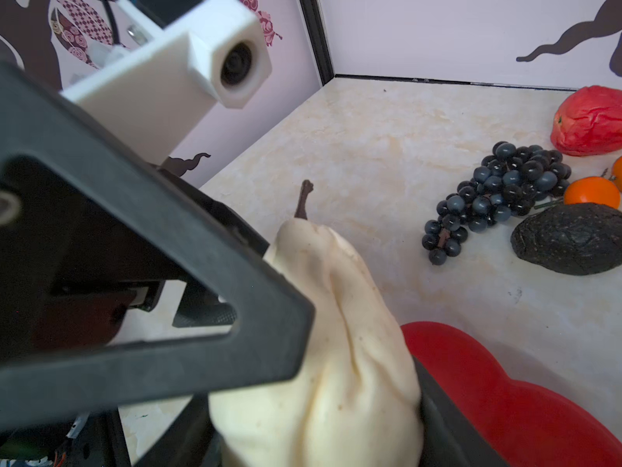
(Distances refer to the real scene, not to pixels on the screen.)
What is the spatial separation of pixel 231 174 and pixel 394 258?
0.393 meters

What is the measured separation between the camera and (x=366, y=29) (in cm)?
58.7

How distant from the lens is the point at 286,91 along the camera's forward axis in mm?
687

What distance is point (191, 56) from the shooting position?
82 millimetres

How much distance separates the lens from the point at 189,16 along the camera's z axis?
3.19 inches

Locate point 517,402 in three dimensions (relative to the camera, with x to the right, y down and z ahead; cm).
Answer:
(13.6, 10.4, 17.0)

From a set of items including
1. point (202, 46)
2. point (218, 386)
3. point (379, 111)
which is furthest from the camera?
point (379, 111)

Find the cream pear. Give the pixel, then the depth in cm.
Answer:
(320,363), 6.6 cm

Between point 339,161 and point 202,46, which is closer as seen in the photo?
point 202,46

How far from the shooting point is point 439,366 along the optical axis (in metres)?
0.203

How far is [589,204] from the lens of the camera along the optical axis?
8.51 inches

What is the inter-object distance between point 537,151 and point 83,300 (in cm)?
39.5

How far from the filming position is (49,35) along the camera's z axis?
1.303 ft

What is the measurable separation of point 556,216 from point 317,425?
0.274 meters

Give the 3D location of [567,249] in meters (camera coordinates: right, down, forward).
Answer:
(0.218, 0.012, 0.213)

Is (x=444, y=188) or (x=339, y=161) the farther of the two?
(x=339, y=161)

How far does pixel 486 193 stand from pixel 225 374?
31.4 cm

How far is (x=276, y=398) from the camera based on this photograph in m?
0.062
